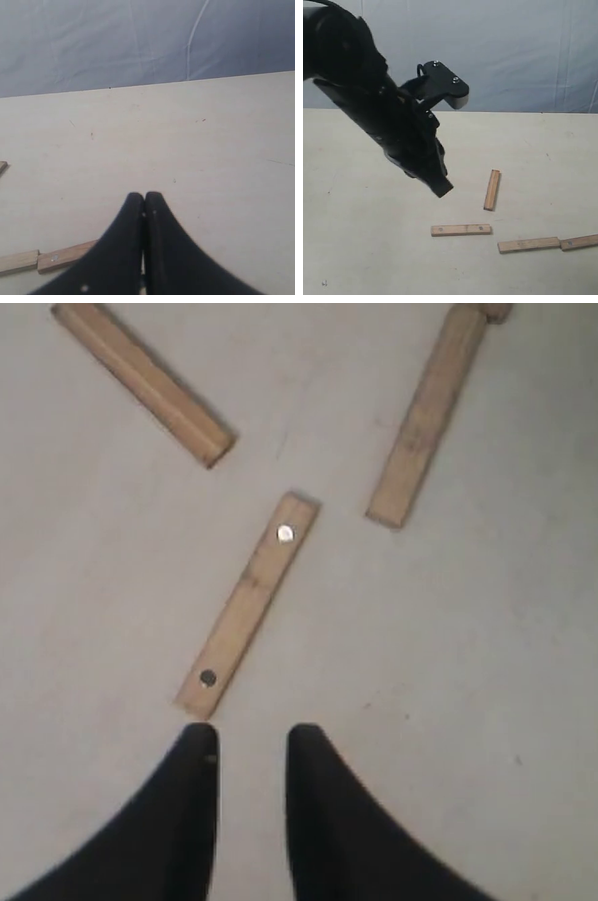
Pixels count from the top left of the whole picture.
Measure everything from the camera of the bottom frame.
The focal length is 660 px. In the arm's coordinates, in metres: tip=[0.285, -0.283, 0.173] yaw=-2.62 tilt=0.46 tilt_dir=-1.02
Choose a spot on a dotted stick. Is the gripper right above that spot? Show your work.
Dotted stick: at (247, 606)
Spot straight below the gripper: (256, 704)
Error right in the image ≈ -0.004 m
Error up in the image ≈ 0.046 m
Image right, in the arm's axes = (cos(yaw), sin(yaw)) = (cos(-2.62), sin(-2.62)) = (-0.867, -0.498)
Image up, in the arm's axes = (-sin(yaw), cos(yaw)) = (0.498, -0.867)
Move = error right × image right + error up × image up = -0.004 × (-0.867, -0.498) + 0.046 × (0.498, -0.867) = (0.026, -0.038) m
Target = tip + move = (0.285, -0.283) + (0.026, -0.038) = (0.311, -0.321) m
Length of the move = √(0.026² + (-0.038)²) = 0.046 m
Lined up (within 0.02 m)? 0.046 ≥ 0.02, so no
